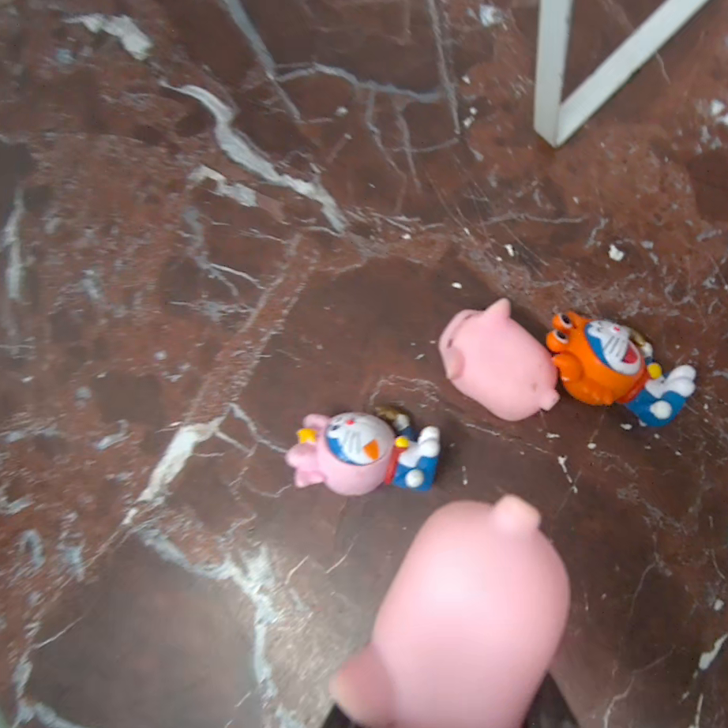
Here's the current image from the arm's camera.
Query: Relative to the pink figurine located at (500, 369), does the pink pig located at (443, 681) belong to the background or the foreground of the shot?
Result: The foreground.
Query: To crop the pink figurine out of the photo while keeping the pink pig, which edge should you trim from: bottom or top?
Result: Top.
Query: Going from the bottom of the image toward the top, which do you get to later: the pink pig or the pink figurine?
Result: The pink figurine.
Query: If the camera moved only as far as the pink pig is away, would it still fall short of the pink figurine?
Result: Yes.
